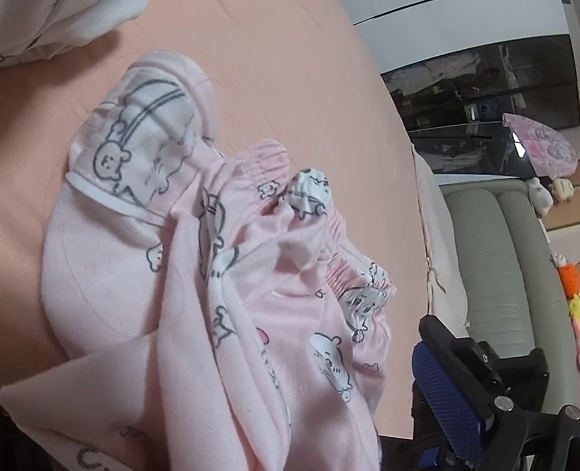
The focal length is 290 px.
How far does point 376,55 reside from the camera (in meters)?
1.558

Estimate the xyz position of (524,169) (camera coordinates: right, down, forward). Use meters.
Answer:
(1.808, -0.557, 1.696)

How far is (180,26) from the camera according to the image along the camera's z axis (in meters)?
0.141

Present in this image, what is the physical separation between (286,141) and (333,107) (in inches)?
6.69

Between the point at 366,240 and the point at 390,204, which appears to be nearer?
the point at 366,240

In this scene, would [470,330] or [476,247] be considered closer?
[470,330]

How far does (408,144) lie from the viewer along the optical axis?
3.571ft

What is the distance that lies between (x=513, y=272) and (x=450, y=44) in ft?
4.640

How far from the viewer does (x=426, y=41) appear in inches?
54.70

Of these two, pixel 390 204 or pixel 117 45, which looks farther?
pixel 390 204

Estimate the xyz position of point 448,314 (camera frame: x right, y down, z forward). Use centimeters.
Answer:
(44.5, 21.6, 71.5)

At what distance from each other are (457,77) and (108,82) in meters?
2.110

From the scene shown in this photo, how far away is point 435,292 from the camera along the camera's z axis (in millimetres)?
729

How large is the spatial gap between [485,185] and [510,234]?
12.75 inches

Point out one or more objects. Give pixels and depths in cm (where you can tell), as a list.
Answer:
- pink pajamas (220, 309)
- peach bed (277, 74): 23.6 cm

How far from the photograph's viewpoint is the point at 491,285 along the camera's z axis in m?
0.993

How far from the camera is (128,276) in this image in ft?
0.224

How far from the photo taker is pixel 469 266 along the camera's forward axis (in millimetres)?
1093
